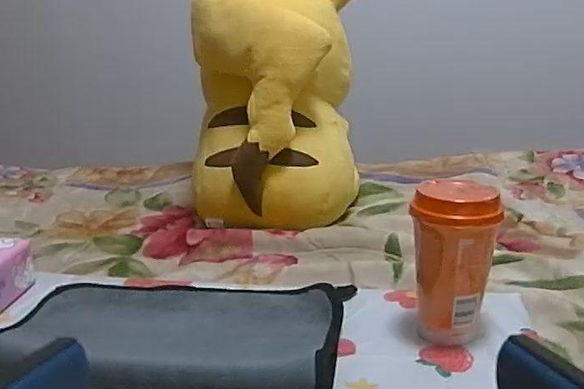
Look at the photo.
If I tell a helper to swap the yellow plush toy with the orange cup, in which direction would they carry the yellow plush toy across the image, right or left? Answer in JSON.
=> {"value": "right"}
Is it untrue that the yellow plush toy is not right of the orange cup? Answer in JSON.
=> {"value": "no"}
